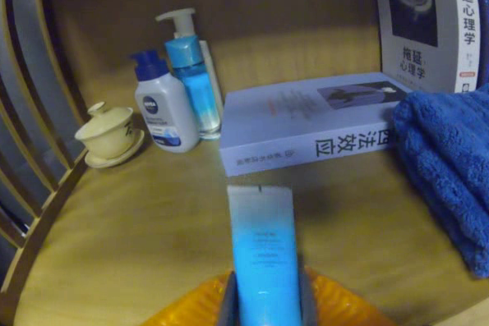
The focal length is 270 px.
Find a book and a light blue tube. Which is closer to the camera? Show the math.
Book: at (299, 122), depth ≈ 24.8 cm
Light blue tube: at (259, 323), depth ≈ 10.5 cm
Compare the depths: 10.5 < 24.8
Closer: light blue tube
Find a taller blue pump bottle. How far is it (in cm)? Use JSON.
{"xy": [182, 48], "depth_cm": 23.4}
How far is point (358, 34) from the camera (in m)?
0.31
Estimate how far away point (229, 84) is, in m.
0.34
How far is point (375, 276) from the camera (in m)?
0.14
